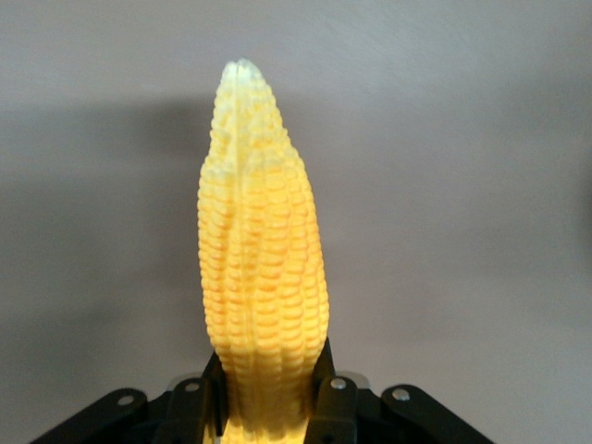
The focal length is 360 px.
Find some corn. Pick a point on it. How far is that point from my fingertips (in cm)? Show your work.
Where the fingertips would meet: at (274, 353), depth ≈ 16.4 cm
Corn: at (265, 301), depth ≈ 11.6 cm
Ahead = object depth - fingertip depth = 11.6 - 16.4 = -4.8 cm
Right of the fingertips ≈ 0.0 cm
Down from the fingertips ≈ -3.5 cm
Total distance = √(ahead² + right² + down²) = √((-4.8)² + 0.0² + (-3.5)²) = 5.9 cm
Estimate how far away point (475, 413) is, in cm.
30.2
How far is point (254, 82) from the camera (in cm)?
11.5
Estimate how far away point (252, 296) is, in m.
0.116
